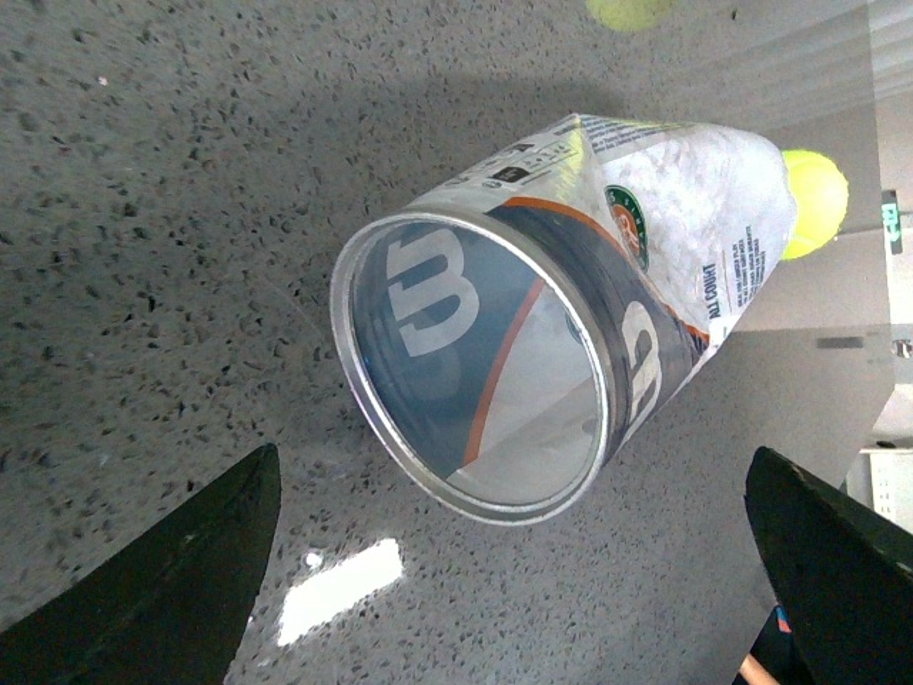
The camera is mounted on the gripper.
The left-right offset of the ball located at <819, 189> with respect to the end effector is 203 mm to the right.
The ball located at <819, 189> lies ahead of the gripper tips, along the gripper axis, by 253 mm.
